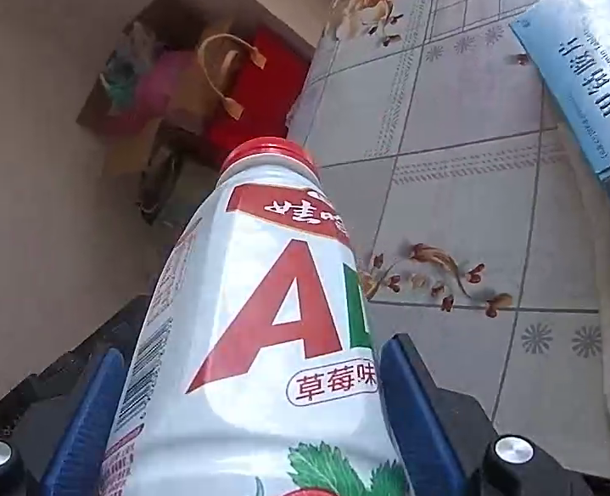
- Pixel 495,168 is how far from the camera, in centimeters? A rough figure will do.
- It's about 27cm away.
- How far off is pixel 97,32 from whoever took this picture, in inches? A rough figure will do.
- Estimated at 58in.
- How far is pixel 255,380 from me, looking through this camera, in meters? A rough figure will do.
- Roughly 0.09m.
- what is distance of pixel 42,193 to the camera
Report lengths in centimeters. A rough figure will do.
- It's 143cm away.
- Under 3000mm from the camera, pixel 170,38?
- yes
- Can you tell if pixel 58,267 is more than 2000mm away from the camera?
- no
